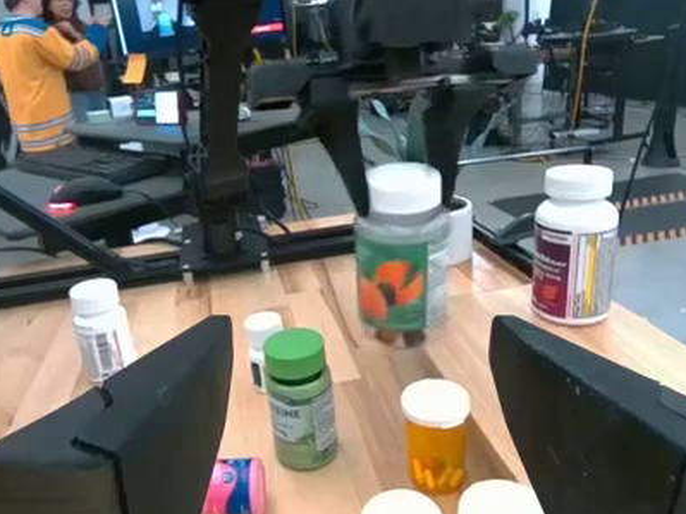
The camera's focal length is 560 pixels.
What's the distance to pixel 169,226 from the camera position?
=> Close to 0.956 m.
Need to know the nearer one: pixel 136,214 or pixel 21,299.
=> Pretty sure it's pixel 21,299.
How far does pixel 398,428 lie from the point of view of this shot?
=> It's roughly 0.450 m from the lens.
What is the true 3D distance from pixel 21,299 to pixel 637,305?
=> I get 2.184 m.
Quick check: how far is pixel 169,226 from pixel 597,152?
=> Around 3.710 m.
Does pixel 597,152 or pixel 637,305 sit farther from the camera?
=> Pixel 597,152, by depth.
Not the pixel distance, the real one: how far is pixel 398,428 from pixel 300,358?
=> About 0.121 m.
